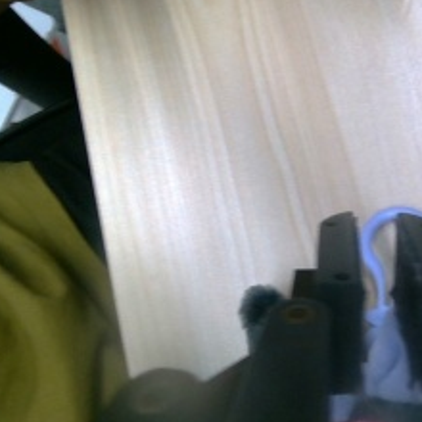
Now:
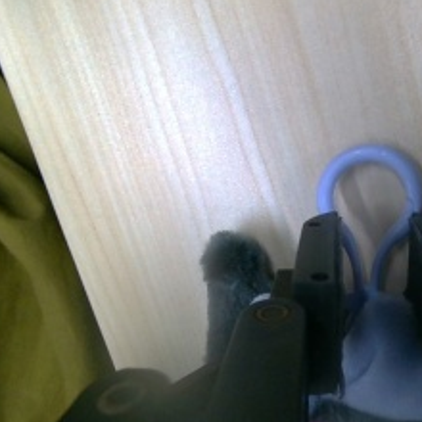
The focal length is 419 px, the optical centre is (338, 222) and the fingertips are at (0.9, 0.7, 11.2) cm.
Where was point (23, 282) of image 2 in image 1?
[23, 366]
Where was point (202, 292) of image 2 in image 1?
[241, 339]
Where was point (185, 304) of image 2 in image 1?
[223, 350]
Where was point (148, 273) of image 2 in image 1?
[191, 323]
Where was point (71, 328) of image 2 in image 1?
[73, 407]
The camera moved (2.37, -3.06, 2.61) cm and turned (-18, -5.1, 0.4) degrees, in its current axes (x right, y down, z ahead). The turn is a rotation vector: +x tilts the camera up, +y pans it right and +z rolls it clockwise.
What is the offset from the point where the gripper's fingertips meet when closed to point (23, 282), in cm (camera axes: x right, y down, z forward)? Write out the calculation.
Same point in image 1: (23, 366)
Lens distortion: small
Corrected for the turn = (23, 366) rotated by (18, 5.1, -0.4) degrees = (93, 227)
Shift in x = 93 − 23 = 70 px
Pixels from centre = 93 − 338 = -245 px
Depth = (focal length × move right − pixels from centre × move ahead) ÷ shift = (419 × 2.37 − (-245) × 2.61) ÷ 70 = (993.03 − (-639.45)) ÷ 70 = 1632.48 ÷ 70 = 23.3 cm
Right of the camera ≈ -17.7 cm
Down from the camera ≈ 3.4 cm
Offset = (right, down, depth) − fingertips = (-17.7, 3.4, 23.3) − (0.9, 0.7, 11.2) = (-18.6, 2.7, 12.1) cm
If I closed now, would that point be between the fingertips? no
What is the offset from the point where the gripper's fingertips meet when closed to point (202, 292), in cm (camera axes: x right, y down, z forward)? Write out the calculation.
Same point in image 1: (241, 339)
Lens distortion: small
Corrected for the turn = (241, 339) rotated by (18, 5.1, -0.4) degrees = (283, 204)
Shift in y = 204 − 292 = -88 px
Pixels from centre = 204 − 222 = -18 px
Depth = (focal length × move down − pixels from centre × move ahead) ÷ shift = (419 × (-3.06) − (-18) × 2.61) ÷ (-88) = (-1282.14 − (-46.98)) ÷ (-88) = -1235.16 ÷ (-88) = 14.0 cm
Right of the camera = (x − centre x) × depth ÷ focal length = (202 − 338) × 14.0 ÷ 419 = -4.5 cm
Down from the camera = (y − centre y) × depth ÷ focal length = (292 − 222) × 14.0 ÷ 419 = 2.3 cm
Offset = (right, down, depth) − fingertips = (-4.5, 2.3, 14.0) − (0.9, 0.7, 11.2) = (-5.4, 1.6, 2.8) cm
If I closed now, would that point be between the fingertips? no
